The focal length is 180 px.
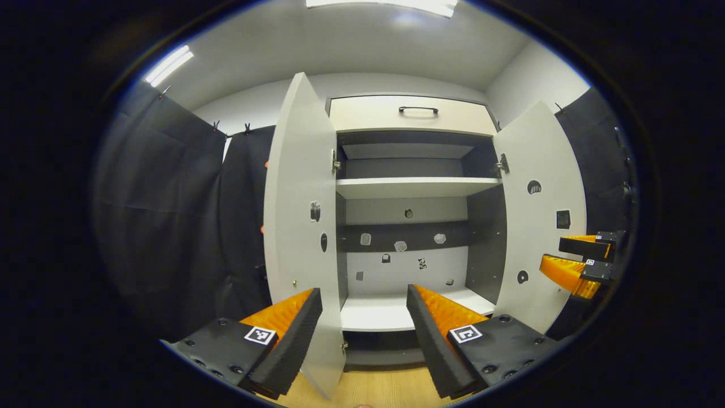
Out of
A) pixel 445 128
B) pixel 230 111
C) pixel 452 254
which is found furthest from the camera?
pixel 230 111

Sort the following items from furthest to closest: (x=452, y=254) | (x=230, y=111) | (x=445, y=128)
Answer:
1. (x=230, y=111)
2. (x=452, y=254)
3. (x=445, y=128)

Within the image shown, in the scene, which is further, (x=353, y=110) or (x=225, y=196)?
(x=225, y=196)

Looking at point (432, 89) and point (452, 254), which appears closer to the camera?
point (452, 254)

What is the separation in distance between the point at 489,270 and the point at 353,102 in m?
0.773

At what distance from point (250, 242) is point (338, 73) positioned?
200.4 centimetres

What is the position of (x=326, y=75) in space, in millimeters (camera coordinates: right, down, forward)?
(-385, -1616, 1464)

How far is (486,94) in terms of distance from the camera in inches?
58.05

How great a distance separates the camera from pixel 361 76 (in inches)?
57.36

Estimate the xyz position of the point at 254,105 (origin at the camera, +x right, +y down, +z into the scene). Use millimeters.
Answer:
(-1154, -1232, 1406)

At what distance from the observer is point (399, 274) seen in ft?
2.382

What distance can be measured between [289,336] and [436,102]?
65.5cm

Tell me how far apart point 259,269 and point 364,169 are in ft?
2.553

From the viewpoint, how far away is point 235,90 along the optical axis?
4.633 ft

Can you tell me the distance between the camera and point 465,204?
720mm

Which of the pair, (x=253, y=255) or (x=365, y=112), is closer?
(x=365, y=112)

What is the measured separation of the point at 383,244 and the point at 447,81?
7.078 feet

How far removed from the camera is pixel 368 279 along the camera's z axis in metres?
0.737

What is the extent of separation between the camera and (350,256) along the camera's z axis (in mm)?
742

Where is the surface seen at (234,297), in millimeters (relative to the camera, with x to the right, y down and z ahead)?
(-700, 569, 686)

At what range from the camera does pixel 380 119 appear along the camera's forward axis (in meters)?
0.463

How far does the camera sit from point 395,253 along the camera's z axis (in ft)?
2.394

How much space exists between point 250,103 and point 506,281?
2.461m
